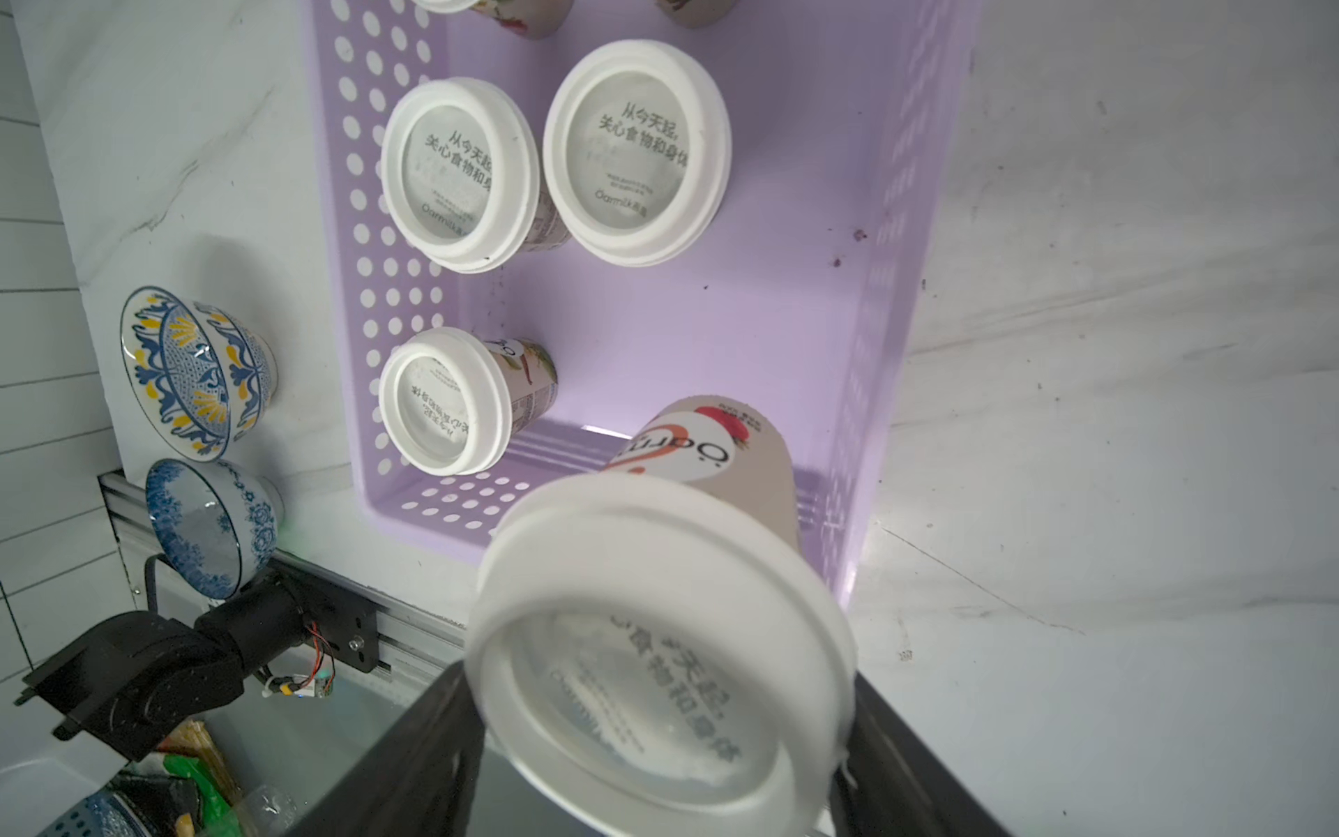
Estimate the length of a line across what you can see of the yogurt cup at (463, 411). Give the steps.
Actual size ≈ 6.3 cm
Endpoints: (453, 474), (476, 338)
Size in the image = √((476 - 453)² + (474 - 338)²) = 138 px
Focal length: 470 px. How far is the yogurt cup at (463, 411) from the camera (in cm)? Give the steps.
Distance = focal length × actual size / size in the image = 470 × 6.3 / 138 = 21.5 cm
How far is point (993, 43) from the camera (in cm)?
18.6
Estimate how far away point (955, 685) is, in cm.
25.5
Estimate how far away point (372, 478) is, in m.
0.262
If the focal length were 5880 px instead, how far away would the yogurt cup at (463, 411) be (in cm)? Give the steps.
Distance = focal length × actual size / size in the image = 5880 × 6.3 / 138 = 268.4 cm
